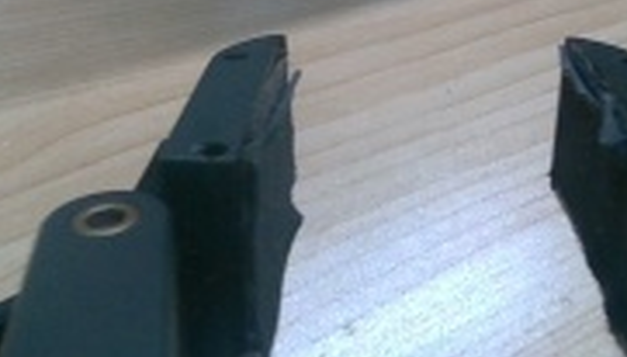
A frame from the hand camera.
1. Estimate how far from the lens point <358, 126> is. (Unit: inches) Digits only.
8.2
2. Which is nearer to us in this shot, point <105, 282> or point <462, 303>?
point <105, 282>
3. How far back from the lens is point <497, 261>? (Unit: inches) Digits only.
7.4
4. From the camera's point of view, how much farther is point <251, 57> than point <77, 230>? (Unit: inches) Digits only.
1.1
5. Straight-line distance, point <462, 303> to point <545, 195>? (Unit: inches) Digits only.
1.8
